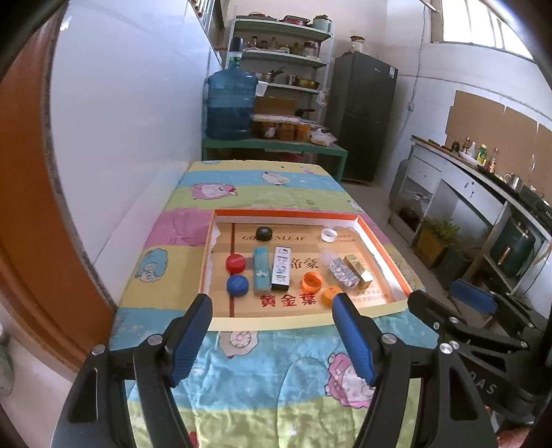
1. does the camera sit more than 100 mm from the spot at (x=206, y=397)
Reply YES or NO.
YES
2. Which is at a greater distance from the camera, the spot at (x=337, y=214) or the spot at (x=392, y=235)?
the spot at (x=392, y=235)
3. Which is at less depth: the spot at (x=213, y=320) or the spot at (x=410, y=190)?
the spot at (x=213, y=320)
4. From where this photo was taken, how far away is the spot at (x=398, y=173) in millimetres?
1580 mm
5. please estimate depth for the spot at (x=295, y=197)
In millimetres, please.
531 mm
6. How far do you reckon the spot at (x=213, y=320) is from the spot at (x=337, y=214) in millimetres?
320 mm
